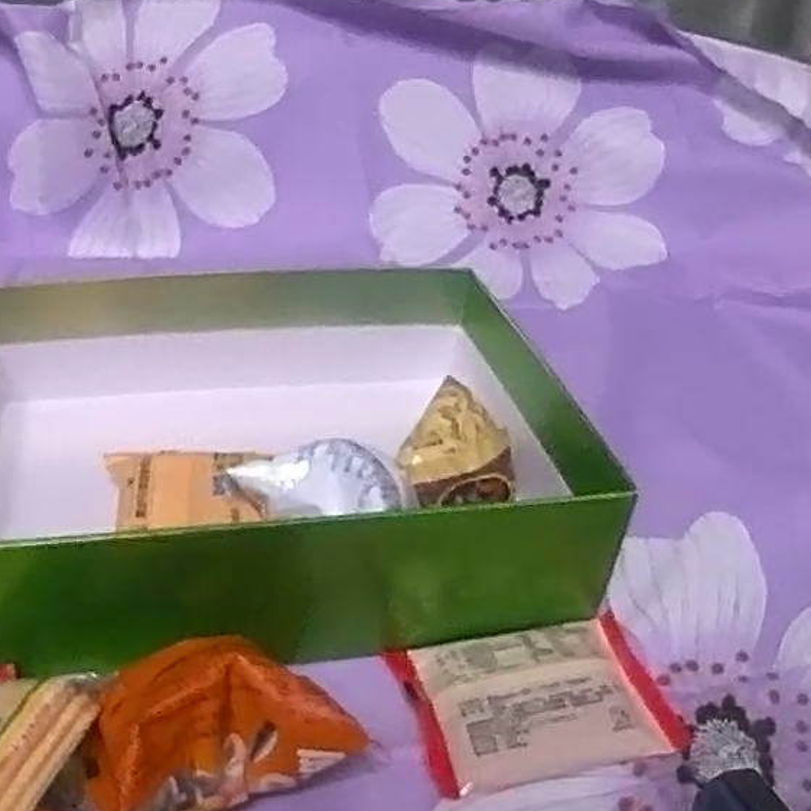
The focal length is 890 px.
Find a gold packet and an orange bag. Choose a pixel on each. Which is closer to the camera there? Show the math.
Gold packet: at (461, 449), depth ≈ 36.4 cm
Orange bag: at (222, 730), depth ≈ 25.8 cm
Compare the depths: 25.8 < 36.4
Closer: orange bag
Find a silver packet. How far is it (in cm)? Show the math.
Location: (328, 479)
Opposite edges: (224, 486), (395, 473)
Apparent span = √((395 − 224)² + (486 − 473)²) = 171 px
Physical span ≈ 6.6 cm
Distance = focal length × physical span / apparent span = 890 × 6.6 / 171 = 34.4 cm
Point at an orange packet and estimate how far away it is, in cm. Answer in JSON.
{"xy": [179, 488], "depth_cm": 35.7}
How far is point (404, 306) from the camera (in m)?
0.460
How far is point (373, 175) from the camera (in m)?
0.636
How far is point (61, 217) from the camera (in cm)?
63.3
